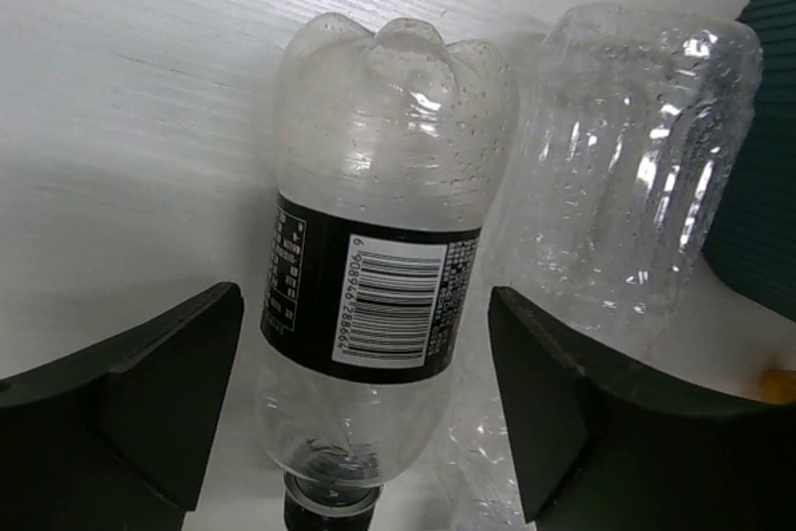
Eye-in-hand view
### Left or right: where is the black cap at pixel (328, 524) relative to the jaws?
left

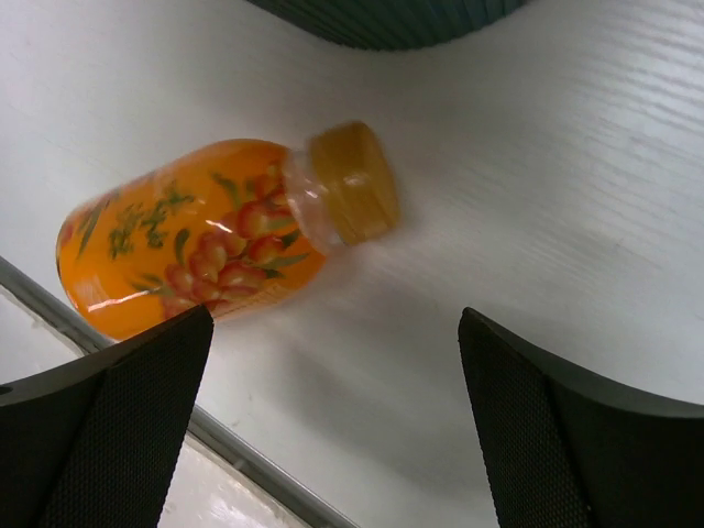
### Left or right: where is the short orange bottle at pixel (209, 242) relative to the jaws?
left

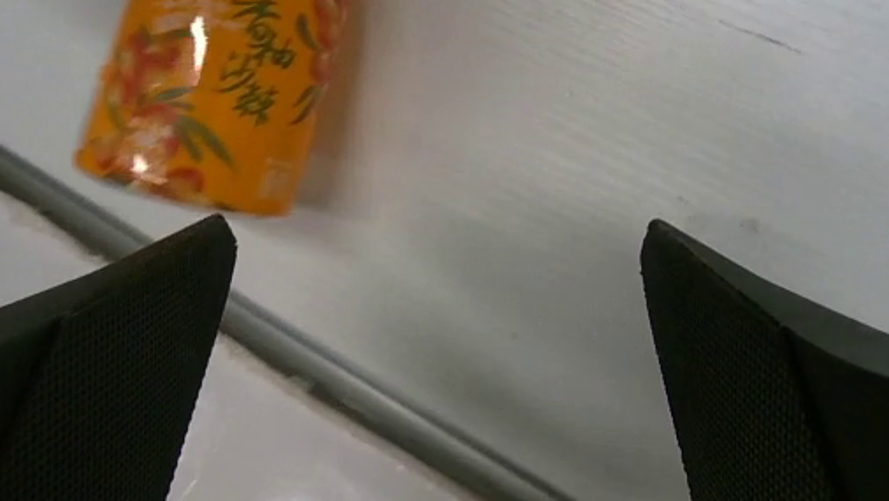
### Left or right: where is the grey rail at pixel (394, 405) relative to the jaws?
left

